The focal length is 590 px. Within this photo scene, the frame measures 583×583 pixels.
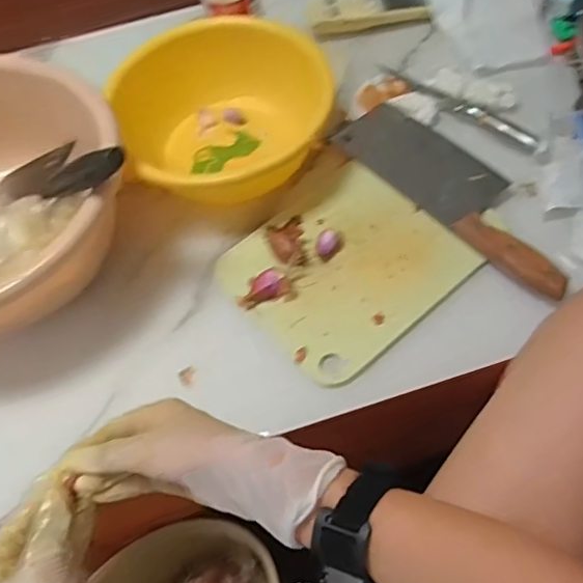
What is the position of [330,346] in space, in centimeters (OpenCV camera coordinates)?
(3.5, 4.9, 51.0)

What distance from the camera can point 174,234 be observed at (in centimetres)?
59.6

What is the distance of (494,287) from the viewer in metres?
0.51

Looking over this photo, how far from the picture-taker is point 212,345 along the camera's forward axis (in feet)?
1.74

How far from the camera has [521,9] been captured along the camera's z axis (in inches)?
25.88

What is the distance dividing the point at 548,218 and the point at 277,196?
0.27 meters

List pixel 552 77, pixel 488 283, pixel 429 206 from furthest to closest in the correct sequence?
1. pixel 552 77
2. pixel 429 206
3. pixel 488 283

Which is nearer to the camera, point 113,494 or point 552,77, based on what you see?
point 113,494

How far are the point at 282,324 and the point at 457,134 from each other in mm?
280

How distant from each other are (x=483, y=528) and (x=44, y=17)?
84.75 inches

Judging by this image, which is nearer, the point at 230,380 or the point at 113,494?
the point at 113,494

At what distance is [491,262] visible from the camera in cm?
52.0

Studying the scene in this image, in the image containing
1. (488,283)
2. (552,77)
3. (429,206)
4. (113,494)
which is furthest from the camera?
(552,77)

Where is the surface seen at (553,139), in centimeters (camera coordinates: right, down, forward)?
(24.6, -14.2, 54.5)

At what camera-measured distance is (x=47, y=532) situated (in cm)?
38.2

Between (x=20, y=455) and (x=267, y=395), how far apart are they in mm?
209

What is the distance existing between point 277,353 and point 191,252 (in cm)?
14.7

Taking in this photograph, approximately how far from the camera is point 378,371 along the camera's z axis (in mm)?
498

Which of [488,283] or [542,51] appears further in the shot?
[542,51]

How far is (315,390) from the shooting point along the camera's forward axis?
49.3 centimetres

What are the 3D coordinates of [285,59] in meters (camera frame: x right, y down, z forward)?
(-0.004, -0.240, 0.638)

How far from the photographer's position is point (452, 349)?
494mm

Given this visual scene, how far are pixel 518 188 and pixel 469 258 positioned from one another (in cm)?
9.7
